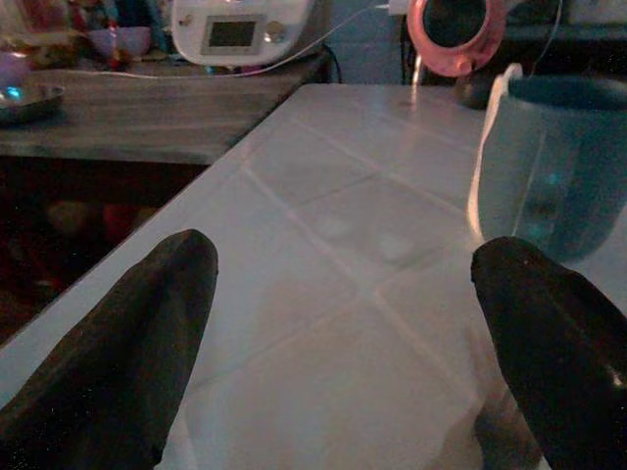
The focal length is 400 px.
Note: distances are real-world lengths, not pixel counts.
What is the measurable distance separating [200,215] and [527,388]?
0.251 m

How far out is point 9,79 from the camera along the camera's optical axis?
1.967ft

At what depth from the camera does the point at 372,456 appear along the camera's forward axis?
0.136 meters

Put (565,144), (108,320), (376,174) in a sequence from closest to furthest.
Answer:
(108,320)
(565,144)
(376,174)

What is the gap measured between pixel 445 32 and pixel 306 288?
1.690ft

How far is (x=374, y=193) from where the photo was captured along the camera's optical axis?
1.017 ft

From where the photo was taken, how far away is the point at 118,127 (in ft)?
1.641

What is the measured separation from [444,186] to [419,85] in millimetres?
373

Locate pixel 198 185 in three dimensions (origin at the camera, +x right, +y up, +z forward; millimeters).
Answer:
(-98, 38, 337)

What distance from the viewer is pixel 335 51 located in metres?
0.809

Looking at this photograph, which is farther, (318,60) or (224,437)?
(318,60)

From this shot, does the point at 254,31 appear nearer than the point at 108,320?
No

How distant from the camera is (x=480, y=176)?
0.721 feet

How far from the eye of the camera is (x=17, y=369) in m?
0.176

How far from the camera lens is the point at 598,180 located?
0.588 ft

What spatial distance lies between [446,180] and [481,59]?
356mm

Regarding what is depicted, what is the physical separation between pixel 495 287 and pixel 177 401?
7.2cm

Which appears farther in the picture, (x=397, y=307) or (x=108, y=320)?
(x=397, y=307)

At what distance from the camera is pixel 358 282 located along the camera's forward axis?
0.215m

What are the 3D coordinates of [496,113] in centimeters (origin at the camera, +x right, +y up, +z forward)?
(9.3, 5.9, 20.1)

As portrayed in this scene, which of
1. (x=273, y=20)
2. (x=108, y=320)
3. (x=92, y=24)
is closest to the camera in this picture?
(x=108, y=320)

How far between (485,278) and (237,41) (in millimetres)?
759

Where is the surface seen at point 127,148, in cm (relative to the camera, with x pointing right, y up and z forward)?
(-20.3, 8.9, 43.1)
